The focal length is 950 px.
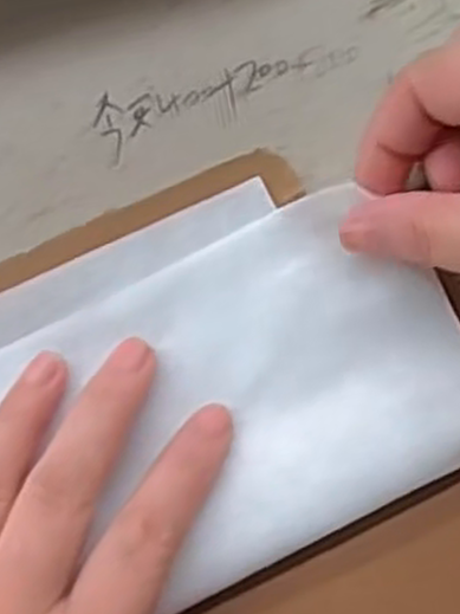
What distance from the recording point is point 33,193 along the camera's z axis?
0.955 ft

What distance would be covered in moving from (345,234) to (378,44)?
6.6 cm

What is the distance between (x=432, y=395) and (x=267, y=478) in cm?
5.3

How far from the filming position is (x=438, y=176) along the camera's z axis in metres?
0.278

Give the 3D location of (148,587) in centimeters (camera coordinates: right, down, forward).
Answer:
(-2.1, 7.4, 24.6)

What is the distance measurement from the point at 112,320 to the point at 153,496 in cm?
5.9

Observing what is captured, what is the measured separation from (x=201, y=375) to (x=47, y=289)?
5.4cm

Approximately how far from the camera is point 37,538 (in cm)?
24.1

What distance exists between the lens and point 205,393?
28.5cm

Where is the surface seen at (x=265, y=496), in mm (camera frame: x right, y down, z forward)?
(10, 54, 271)

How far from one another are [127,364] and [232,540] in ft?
0.191

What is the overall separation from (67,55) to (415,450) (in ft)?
0.516

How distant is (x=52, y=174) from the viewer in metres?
0.292

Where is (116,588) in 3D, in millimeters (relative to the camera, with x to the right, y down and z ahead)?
(-29, 73, 240)

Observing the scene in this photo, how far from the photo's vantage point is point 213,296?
0.291 metres

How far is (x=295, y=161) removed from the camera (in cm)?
29.9

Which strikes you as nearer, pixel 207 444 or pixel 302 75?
pixel 207 444

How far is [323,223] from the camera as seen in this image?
0.293m

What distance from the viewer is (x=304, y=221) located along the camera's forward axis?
0.293 meters

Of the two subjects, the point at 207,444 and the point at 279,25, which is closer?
the point at 207,444
